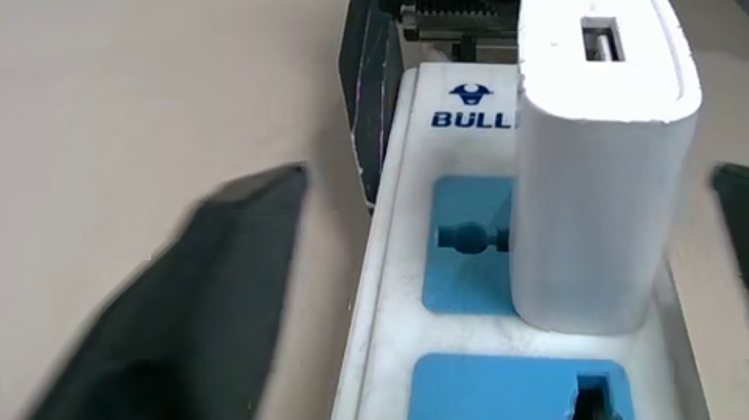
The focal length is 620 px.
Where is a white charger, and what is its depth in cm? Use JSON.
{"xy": [611, 95], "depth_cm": 8.8}
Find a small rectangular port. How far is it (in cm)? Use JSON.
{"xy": [600, 38], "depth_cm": 10.5}
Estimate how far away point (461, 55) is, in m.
0.205
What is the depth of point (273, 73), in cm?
22.3
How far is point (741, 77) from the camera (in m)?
0.228
